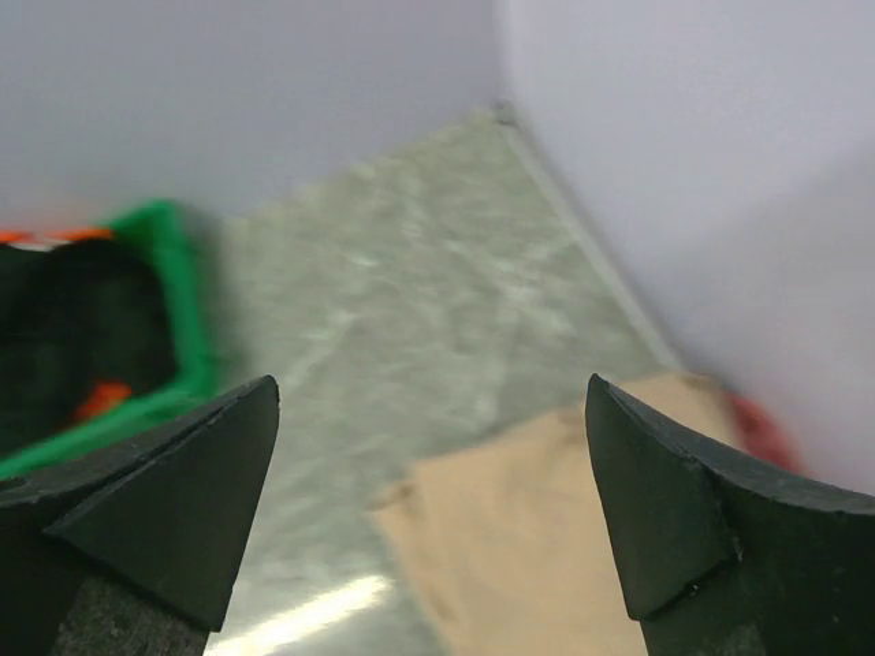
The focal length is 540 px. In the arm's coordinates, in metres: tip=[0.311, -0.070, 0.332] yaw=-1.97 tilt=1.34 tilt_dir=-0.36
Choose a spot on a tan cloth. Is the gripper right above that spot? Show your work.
Tan cloth: pixel (494, 526)
Spot straight below the gripper: (509, 514)
Error right in the picture ≈ -0.012 m
Error up in the picture ≈ -0.008 m
Picture right, in the arm's axes = (cos(yaw), sin(yaw)) = (cos(-1.97), sin(-1.97)) = (-0.389, -0.921)
Picture up, in the arm's axes = (-sin(yaw), cos(yaw)) = (0.921, -0.389)
Move = error right × picture right + error up × picture up = -0.012 × (-0.389, -0.921) + (-0.008) × (0.921, -0.389) = (-0.003, 0.014) m
New position = tip + move = (0.311, -0.070) + (-0.003, 0.014) = (0.308, -0.056) m
Distance to move = √((-0.003)² + 0.014²) = 0.014 m
Lined up (within 0.02 m)? 0.014 < 0.02, so yes
